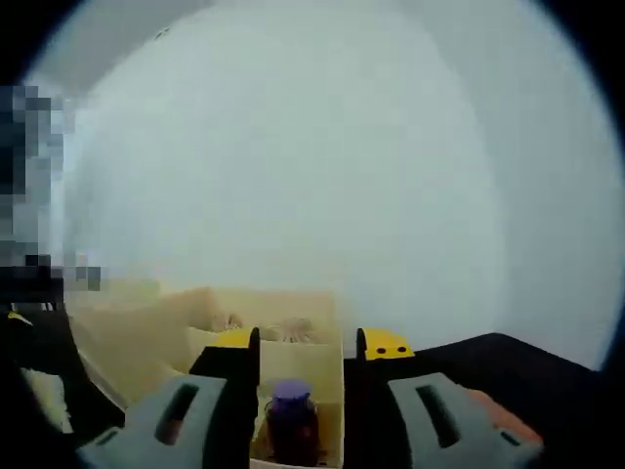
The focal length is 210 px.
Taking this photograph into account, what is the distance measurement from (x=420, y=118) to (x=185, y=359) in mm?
602

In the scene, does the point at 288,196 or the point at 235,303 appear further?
the point at 288,196

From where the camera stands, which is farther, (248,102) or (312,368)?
(248,102)

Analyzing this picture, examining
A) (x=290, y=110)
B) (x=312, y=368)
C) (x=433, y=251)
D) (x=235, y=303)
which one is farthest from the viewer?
(x=290, y=110)

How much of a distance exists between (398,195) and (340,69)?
34.3 centimetres

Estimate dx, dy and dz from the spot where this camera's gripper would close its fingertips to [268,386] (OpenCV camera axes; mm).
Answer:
(-63, 126, 65)

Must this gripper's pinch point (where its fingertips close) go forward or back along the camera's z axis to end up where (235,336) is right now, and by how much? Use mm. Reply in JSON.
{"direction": "back", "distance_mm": 38}

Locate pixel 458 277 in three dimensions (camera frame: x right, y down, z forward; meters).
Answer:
(0.284, 0.084, 0.318)

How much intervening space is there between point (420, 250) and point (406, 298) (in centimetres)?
8.9

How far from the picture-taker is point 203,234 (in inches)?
14.83

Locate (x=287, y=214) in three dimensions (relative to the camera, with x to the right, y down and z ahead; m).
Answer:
(-0.042, -0.035, 0.362)

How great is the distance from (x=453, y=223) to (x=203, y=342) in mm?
458

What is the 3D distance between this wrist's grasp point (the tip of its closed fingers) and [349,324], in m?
0.24

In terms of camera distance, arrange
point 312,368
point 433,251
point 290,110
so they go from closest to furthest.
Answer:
point 312,368 < point 433,251 < point 290,110

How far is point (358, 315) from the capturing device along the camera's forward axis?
33.6 centimetres

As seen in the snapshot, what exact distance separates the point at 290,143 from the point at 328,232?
0.19 metres

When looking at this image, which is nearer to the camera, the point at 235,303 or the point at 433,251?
the point at 235,303

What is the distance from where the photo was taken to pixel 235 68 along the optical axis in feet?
1.36

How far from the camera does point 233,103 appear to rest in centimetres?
40.0

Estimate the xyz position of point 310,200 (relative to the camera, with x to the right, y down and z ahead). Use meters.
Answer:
(-0.002, -0.059, 0.360)

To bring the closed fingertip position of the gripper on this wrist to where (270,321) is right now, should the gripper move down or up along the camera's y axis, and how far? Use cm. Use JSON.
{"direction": "down", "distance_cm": 6.7}

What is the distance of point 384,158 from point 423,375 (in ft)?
1.21

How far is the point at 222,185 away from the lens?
38.1cm

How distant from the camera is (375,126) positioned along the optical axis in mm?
359

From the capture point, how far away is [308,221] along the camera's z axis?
35.7cm

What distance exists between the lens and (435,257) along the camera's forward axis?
0.33 m

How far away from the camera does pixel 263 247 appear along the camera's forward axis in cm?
36.1
